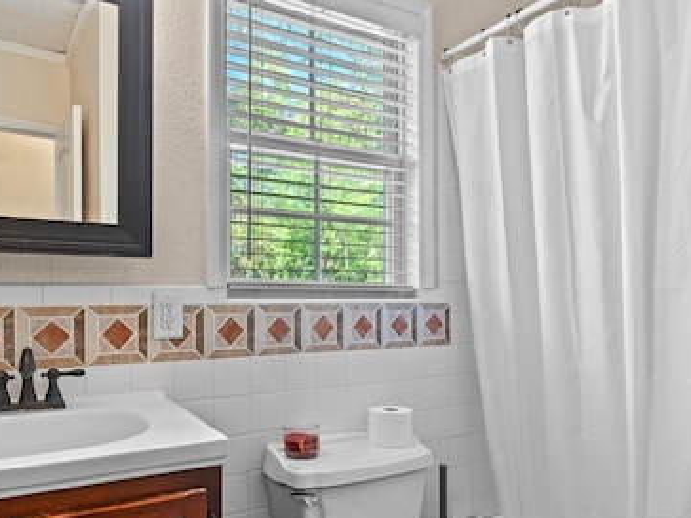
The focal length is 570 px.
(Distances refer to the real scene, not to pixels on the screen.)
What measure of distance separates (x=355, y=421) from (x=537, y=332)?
62 centimetres

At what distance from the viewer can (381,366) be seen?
1870mm

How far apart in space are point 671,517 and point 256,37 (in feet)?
5.52

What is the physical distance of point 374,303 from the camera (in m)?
1.87

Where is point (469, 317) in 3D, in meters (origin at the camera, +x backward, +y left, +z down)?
(-2.12, -0.44, 0.22)

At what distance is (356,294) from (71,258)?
888mm

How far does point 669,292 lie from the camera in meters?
1.45

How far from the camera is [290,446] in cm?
153

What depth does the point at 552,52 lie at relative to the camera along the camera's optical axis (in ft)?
5.68

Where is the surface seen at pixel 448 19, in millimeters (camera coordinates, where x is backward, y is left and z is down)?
(-2123, -351, -839)

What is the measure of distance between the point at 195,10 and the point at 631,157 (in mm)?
1198

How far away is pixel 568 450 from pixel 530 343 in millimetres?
325

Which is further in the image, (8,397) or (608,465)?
(608,465)

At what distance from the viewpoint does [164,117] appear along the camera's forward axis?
1.51 m

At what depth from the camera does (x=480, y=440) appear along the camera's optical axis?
2.10m

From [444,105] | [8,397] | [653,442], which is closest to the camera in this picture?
[8,397]

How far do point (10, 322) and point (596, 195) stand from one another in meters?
1.52

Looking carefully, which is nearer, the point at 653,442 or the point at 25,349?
the point at 25,349

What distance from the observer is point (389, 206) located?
2.01m

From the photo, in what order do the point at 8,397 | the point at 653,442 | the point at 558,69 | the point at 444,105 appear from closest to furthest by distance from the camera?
1. the point at 8,397
2. the point at 653,442
3. the point at 558,69
4. the point at 444,105

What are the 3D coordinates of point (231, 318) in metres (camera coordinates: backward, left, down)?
(-1.58, 0.33, 0.17)

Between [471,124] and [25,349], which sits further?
[471,124]

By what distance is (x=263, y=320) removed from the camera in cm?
163
